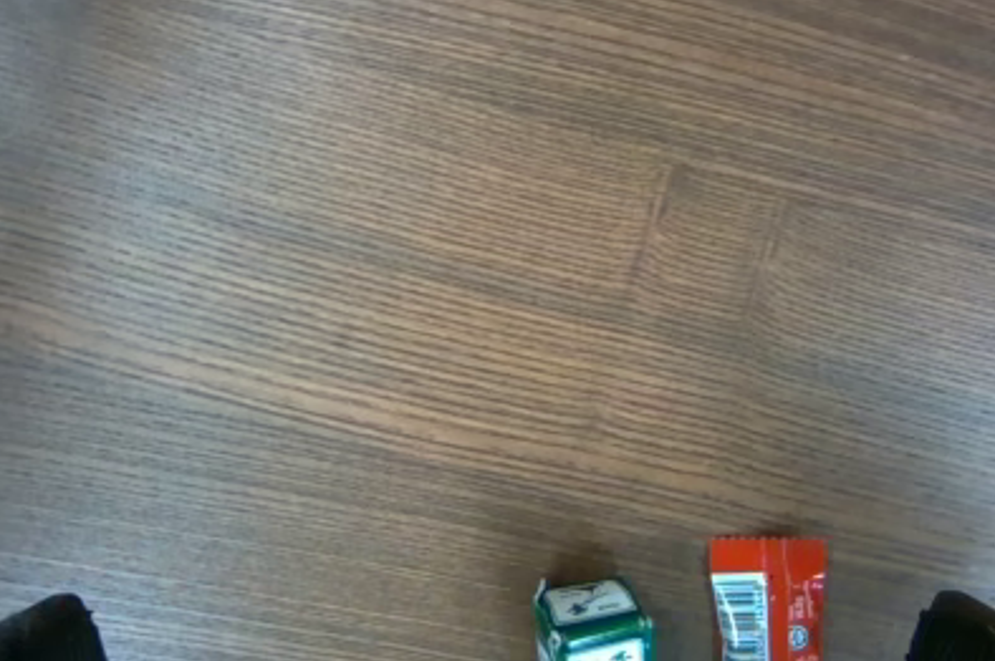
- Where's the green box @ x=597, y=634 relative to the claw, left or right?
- Right.
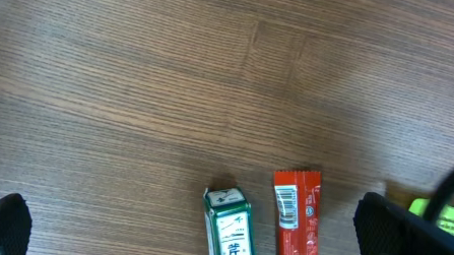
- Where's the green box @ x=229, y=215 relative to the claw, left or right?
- Right.
